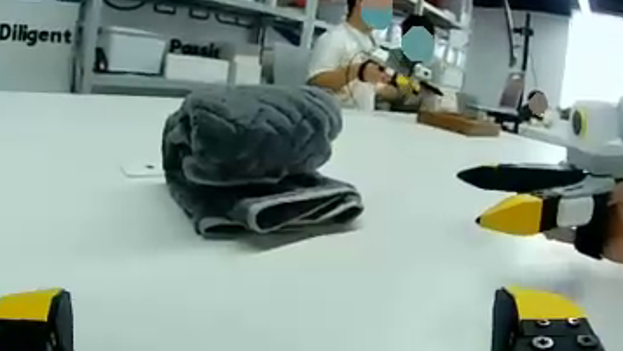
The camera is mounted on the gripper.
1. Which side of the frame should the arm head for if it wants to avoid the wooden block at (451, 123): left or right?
Left.
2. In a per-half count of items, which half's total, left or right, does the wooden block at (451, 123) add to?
Right.
